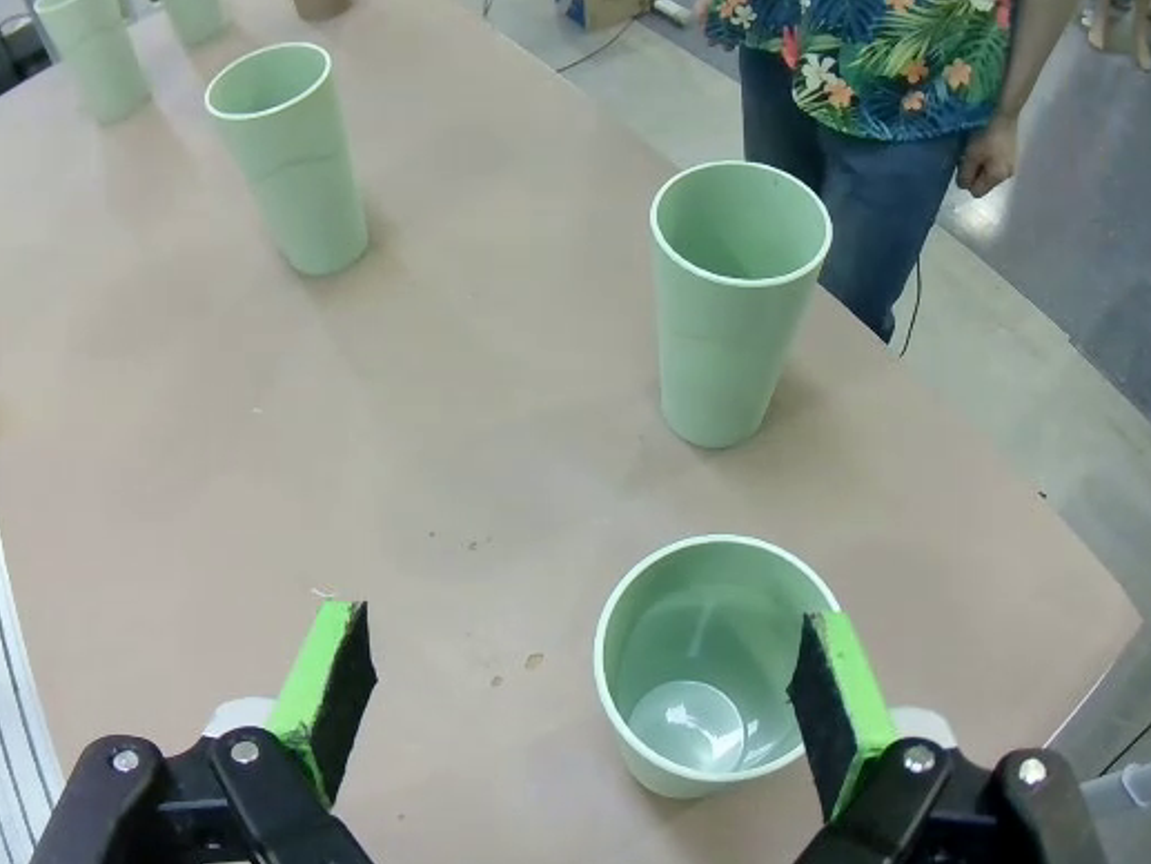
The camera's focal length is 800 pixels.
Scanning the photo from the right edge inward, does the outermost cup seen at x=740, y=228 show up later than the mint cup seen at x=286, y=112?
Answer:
no
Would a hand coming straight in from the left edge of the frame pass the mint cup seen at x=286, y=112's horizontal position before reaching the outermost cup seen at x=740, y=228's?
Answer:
yes
